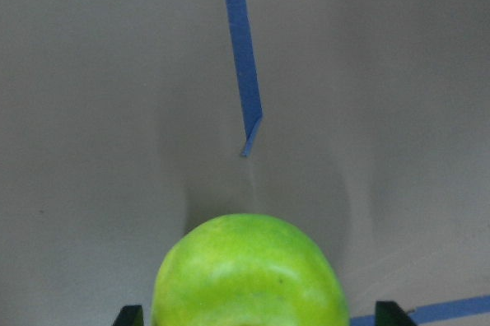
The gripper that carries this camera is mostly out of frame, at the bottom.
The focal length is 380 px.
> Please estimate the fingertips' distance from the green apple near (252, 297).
2.6 centimetres
